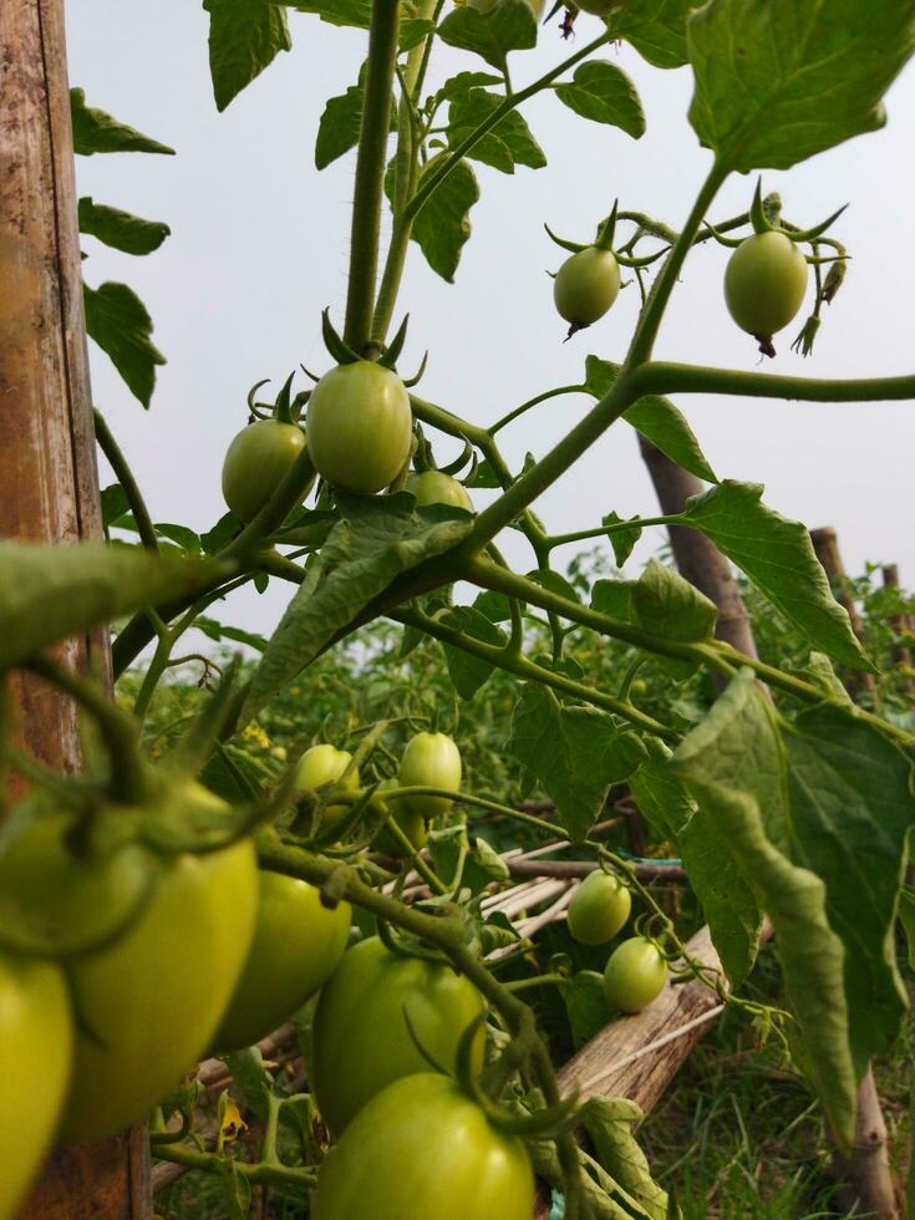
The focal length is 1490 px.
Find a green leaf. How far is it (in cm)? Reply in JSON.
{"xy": [794, 944], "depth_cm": 34.6}
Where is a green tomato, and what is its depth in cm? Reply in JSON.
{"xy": [382, 1026], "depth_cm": 42.0}
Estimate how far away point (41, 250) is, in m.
0.45
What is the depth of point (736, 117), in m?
0.40
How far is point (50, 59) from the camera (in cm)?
47.1
